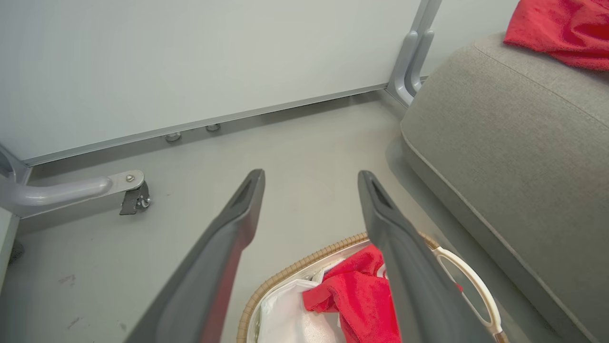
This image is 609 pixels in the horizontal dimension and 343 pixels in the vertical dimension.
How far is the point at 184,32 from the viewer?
0.408 meters

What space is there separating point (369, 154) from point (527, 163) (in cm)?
35.3

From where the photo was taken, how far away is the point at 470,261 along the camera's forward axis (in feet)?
1.553

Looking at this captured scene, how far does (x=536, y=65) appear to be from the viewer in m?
0.321

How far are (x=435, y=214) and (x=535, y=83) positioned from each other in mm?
324

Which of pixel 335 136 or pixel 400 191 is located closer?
pixel 400 191

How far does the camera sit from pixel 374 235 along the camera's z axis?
8.6 centimetres

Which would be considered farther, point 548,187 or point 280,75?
point 280,75

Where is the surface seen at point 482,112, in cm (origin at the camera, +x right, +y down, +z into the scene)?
(28.3, -8.3, 35.9)

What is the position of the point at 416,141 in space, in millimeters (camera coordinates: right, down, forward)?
(239, -49, 494)

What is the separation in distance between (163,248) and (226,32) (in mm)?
436

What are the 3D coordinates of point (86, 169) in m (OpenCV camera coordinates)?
(-0.523, 0.013, 0.532)

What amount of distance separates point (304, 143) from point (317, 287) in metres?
0.402

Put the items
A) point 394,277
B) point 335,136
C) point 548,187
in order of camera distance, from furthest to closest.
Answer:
point 335,136 > point 548,187 > point 394,277

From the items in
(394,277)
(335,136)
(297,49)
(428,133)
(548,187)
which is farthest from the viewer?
(335,136)

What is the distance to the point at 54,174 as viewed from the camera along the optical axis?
1.683 ft

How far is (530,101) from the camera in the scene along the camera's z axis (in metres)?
0.313

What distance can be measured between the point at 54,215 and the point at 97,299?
22.5cm

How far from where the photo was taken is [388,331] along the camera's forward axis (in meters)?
0.281

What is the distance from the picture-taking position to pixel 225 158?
1.938 ft

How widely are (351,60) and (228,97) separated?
33.7 centimetres

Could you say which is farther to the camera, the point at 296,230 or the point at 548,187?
the point at 296,230

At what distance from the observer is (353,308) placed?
289mm
